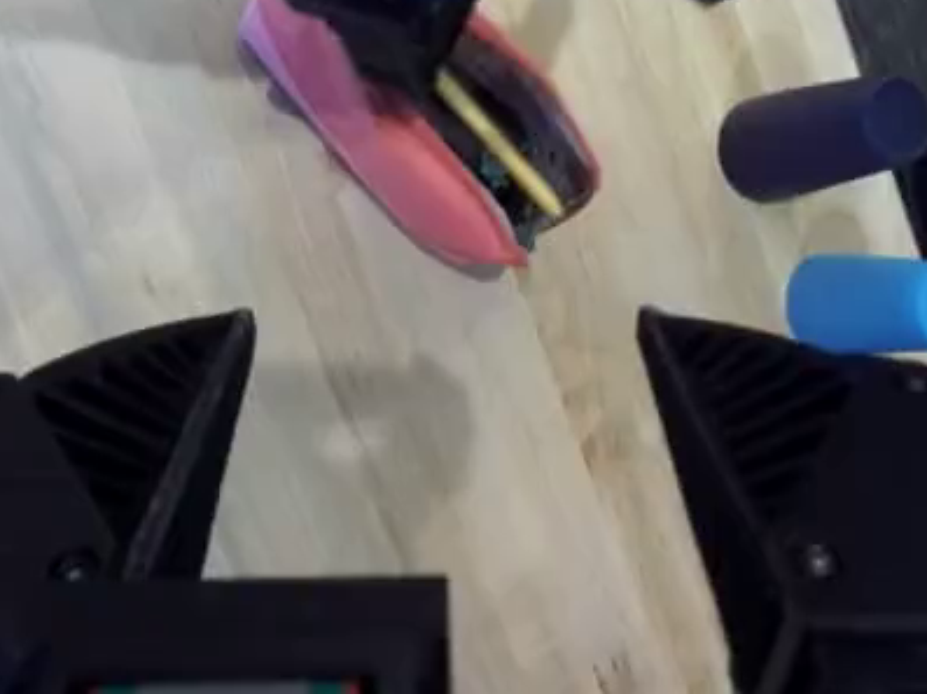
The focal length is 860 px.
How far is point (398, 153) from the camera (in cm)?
45.3
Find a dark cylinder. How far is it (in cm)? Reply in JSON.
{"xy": [811, 136], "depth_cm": 52.6}
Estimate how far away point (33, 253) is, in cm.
46.9
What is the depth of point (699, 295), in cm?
59.1
